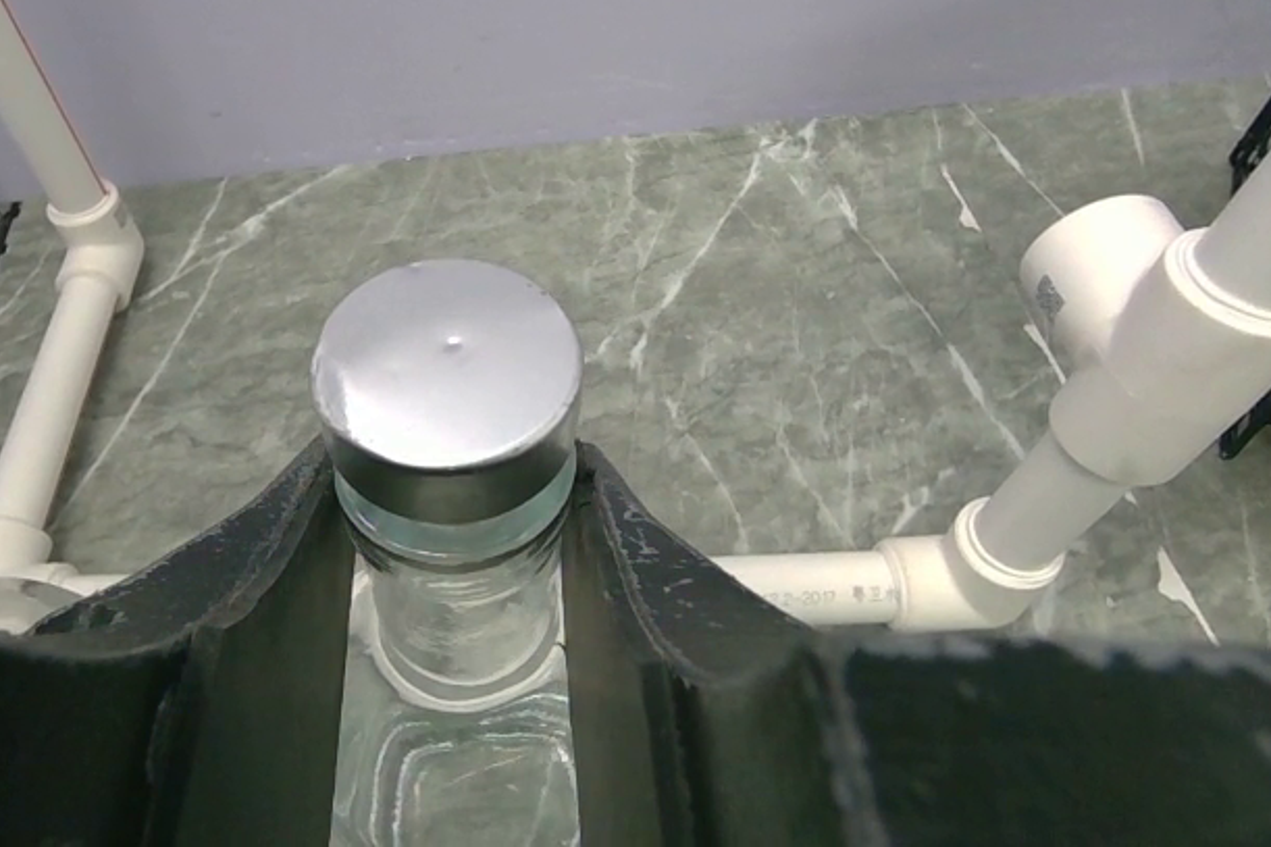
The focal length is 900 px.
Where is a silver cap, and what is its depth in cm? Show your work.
Position in the image: (450, 346)
Edges: (315, 392), (579, 392)
Span in the image = 579 − 315 = 264 px
Physical span ≈ 3.1 cm
Depth = focal length × physical span ÷ span in the image = 900 × 3.1 ÷ 264 = 10.6 cm
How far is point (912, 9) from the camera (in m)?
0.465
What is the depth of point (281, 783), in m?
0.094
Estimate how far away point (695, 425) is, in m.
0.386
